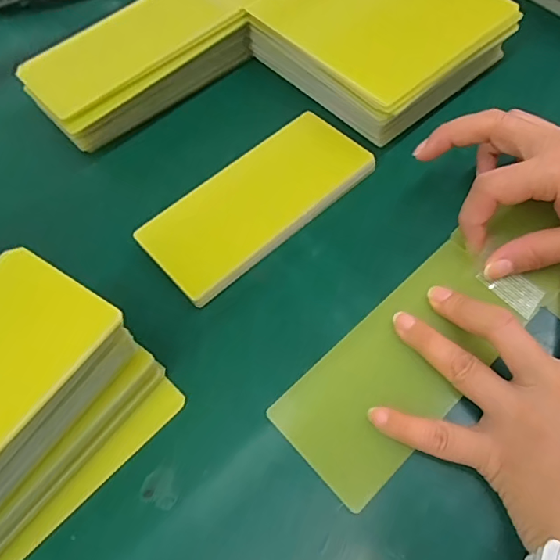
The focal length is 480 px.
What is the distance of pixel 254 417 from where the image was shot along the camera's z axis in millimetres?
252

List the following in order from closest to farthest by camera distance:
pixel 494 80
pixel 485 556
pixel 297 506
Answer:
pixel 485 556 → pixel 297 506 → pixel 494 80

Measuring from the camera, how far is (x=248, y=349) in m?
0.271

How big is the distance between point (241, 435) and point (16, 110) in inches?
12.20

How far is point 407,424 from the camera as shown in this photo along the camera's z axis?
220mm

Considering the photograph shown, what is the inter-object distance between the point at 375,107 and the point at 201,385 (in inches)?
7.53

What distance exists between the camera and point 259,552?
0.224 m

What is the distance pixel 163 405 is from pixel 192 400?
14mm

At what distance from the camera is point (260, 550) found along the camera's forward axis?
225mm

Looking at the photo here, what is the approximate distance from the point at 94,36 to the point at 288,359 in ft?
0.898

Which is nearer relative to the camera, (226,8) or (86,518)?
(86,518)

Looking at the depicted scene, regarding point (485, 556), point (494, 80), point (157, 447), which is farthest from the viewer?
point (494, 80)

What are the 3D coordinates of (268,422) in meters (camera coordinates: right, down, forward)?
(-0.003, 0.072, 0.249)

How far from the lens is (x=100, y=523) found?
24.6cm

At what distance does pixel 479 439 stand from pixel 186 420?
14.6 cm

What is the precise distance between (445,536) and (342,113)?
0.874 feet

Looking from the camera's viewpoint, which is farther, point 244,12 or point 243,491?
point 244,12

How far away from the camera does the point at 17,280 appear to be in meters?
0.241

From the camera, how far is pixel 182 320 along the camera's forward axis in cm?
28.6

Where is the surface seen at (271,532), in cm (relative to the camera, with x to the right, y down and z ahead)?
(-0.1, 11.5, 22.6)

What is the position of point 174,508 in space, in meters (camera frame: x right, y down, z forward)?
(-0.045, 0.107, 0.242)

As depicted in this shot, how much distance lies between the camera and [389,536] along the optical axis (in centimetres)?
21.1
